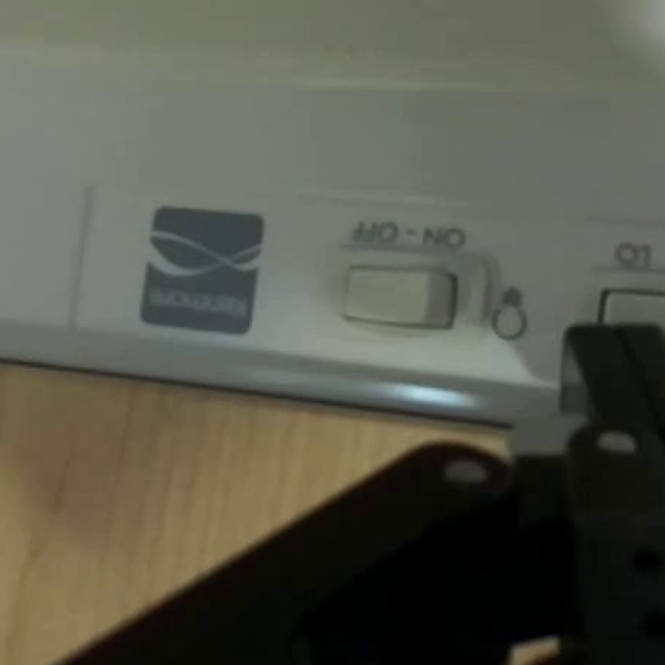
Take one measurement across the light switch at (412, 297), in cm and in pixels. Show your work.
True size: about 2.0 cm
Edges: (345, 292), (455, 301)
Size in pixels = sqrt((455 - 345)^2 + (301 - 292)^2) = 110 px
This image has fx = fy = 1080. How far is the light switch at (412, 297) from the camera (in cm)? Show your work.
Depth = focal length * true size / size in pixels = 1080 * 2.0 / 110 = 19.6 cm
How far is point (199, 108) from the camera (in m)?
0.208
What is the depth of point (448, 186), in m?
0.195
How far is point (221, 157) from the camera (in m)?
0.206
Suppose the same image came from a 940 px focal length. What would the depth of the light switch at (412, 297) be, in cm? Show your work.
Depth = focal length * true size / size in pixels = 940 * 2.0 / 110 = 17.1 cm
